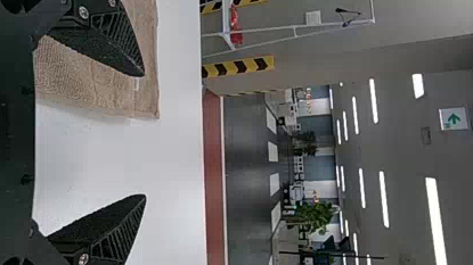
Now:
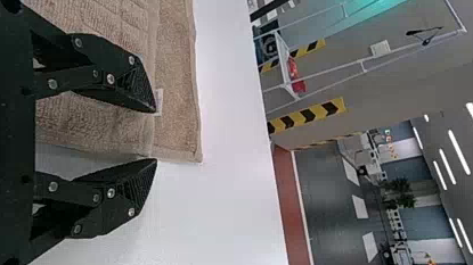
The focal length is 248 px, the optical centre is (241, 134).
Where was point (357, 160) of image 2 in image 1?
[278, 112]
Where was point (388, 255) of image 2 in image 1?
[286, 191]
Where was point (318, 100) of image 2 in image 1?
[252, 55]
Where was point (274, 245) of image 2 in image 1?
[197, 172]
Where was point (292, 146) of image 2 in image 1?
[222, 92]
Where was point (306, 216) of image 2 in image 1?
[225, 155]
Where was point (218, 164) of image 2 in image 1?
[166, 119]
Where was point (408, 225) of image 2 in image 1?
[307, 169]
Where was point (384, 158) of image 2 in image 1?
[301, 112]
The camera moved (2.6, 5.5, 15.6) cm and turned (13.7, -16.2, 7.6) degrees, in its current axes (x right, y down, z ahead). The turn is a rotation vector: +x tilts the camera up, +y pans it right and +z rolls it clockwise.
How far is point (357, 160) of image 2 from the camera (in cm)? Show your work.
In image 1: (278, 112)
Lens distortion: small
Corrected for the turn = (278, 112) rotated by (-13.7, 16.2, -7.6) degrees = (356, 162)
Disparity in y = 162 - 160 = 2 px, too small to triangulate
Depth by eye ≈ 727.7 cm
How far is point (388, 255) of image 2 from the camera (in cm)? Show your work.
In image 1: (286, 191)
Lens distortion: small
Corrected for the turn = (286, 191) rotated by (-13.7, 16.2, -7.6) degrees = (387, 256)
Disparity in x = 387 - 388 = -1 px, too small to triangulate
Depth by eye ≈ 775.6 cm
